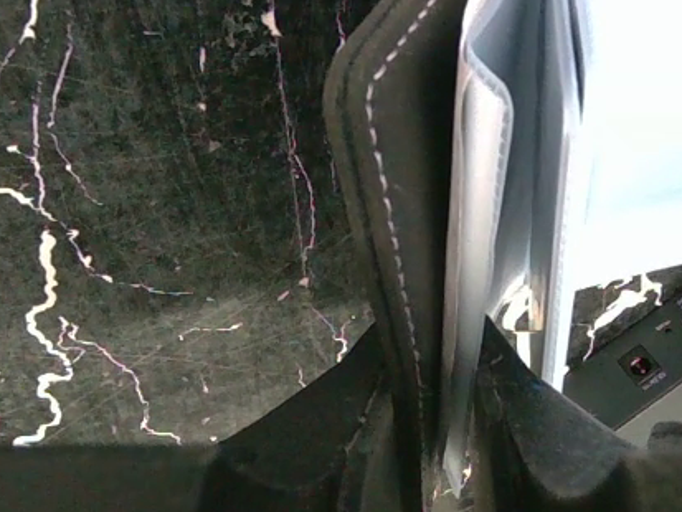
Query: I'd like the distance from the camera to the point at (10, 334).
Result: 0.142 meters
Query: From where this photo was taken, how far away is the point at (413, 50)?
Result: 0.084 meters
Query: For the log: distance between the point at (463, 344) and the black stitched wallet at (397, 132)?
Result: 0.033 meters
Query: camera to the black stitched wallet at (397, 132) distance pls
Result: 0.083 meters
Query: Say which is nearer to the lens: the point at (463, 344) or the point at (307, 131).
Result: the point at (463, 344)
Query: how much farther is the point at (241, 86) compared to the point at (497, 425)
Result: 0.039 meters
